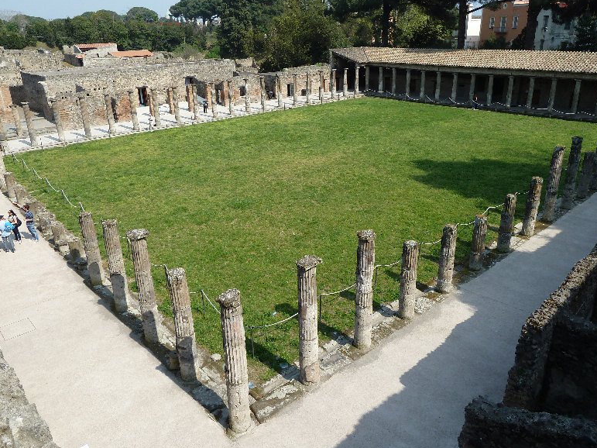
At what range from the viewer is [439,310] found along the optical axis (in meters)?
10.1

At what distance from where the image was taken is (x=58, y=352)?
8.94 m

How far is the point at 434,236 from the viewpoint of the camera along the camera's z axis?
522 inches

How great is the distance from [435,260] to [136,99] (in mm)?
27101

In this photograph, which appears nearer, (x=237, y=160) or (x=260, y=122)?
(x=237, y=160)

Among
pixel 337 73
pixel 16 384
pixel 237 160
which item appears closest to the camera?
pixel 16 384

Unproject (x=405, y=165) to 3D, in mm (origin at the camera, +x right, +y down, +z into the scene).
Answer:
(4316, -2361, 19408)

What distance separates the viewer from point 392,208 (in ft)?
49.8

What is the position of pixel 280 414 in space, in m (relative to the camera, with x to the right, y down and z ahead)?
(-0.28, 2.97, 7.51)

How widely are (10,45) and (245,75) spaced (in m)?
50.3

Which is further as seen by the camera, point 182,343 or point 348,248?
point 348,248

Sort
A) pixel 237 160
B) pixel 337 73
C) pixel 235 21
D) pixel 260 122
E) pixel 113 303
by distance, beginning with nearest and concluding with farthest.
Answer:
1. pixel 113 303
2. pixel 237 160
3. pixel 260 122
4. pixel 337 73
5. pixel 235 21

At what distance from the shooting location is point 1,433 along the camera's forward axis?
4146mm

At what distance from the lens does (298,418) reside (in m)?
7.41

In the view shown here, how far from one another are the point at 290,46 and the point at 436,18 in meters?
12.9

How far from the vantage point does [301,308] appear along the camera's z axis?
7.74 meters

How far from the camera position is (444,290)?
35.1 ft

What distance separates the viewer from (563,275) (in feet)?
36.7

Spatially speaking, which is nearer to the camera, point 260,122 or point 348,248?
point 348,248

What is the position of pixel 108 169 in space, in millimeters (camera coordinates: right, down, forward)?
(-7987, -2288, 20093)

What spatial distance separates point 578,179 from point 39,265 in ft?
58.8

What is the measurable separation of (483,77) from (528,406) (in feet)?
106

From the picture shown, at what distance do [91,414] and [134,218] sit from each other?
8244mm
